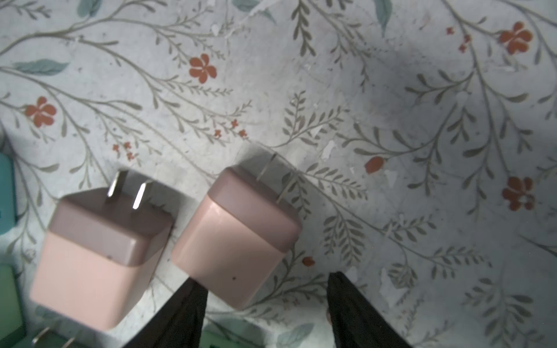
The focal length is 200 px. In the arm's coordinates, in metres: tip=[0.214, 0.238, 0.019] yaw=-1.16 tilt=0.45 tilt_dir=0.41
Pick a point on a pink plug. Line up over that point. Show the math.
Pink plug: pixel (238, 238)
Going straight down, the gripper lands at: (273, 269)
Gap right in the image ≈ -0.014 m
Gap up in the image ≈ 0.025 m
Image right, in the arm's axes = (cos(yaw), sin(yaw)) = (cos(-1.16), sin(-1.16)) = (0.399, -0.917)
Image up, in the arm's axes = (-sin(yaw), cos(yaw)) = (0.917, 0.399)
Move = gap right × image right + gap up × image up = -0.014 × (0.399, -0.917) + 0.025 × (0.917, 0.399) = (0.017, 0.023) m
Goal = tip + move = (0.214, 0.238) + (0.017, 0.023) = (0.231, 0.261) m
Distance to move = √(0.017² + 0.023²) = 0.029 m
Lined up to begin with (within 0.02 m)? 0.029 ≥ 0.02, so no
